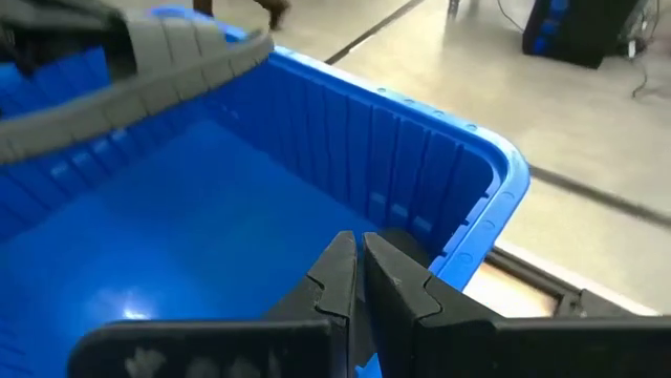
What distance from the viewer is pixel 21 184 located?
0.47 metres

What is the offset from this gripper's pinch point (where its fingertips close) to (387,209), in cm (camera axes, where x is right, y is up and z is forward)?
(5.7, -0.9, 31.9)

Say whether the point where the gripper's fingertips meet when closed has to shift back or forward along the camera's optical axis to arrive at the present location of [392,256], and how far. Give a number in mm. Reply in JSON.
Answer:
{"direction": "back", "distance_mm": 25}

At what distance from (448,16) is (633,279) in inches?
89.26

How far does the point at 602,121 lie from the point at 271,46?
7.093 ft

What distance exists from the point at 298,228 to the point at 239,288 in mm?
110

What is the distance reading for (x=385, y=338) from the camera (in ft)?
0.26

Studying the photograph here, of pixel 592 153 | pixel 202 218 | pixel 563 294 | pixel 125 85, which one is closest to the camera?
pixel 125 85

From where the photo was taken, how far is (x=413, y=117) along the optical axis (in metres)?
0.32

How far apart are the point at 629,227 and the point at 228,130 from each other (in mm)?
1652

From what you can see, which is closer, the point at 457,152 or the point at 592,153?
the point at 457,152

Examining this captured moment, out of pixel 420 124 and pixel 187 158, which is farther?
pixel 187 158

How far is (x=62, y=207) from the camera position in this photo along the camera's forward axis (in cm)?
52.7

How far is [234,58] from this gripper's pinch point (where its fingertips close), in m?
0.22

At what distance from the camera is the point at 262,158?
1.884 feet

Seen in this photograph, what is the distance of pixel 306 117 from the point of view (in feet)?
1.40

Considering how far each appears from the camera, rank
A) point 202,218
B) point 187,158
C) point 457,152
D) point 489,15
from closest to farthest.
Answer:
point 457,152
point 202,218
point 187,158
point 489,15

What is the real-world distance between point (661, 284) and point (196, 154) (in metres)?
1.64

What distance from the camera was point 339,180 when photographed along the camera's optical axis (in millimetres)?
467

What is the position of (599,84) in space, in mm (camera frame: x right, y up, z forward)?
(1593, 616, 2022)

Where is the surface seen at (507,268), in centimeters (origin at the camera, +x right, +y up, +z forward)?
(21.4, -9.9, 41.6)

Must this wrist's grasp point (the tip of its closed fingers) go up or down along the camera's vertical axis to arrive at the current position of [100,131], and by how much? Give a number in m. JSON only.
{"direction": "up", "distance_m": 0.055}

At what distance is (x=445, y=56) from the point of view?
2.37 m

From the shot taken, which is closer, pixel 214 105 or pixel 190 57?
pixel 190 57

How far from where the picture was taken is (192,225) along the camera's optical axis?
497 millimetres

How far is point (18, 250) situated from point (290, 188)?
0.40m

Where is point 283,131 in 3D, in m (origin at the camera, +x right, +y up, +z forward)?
(-0.071, 0.080, 0.489)
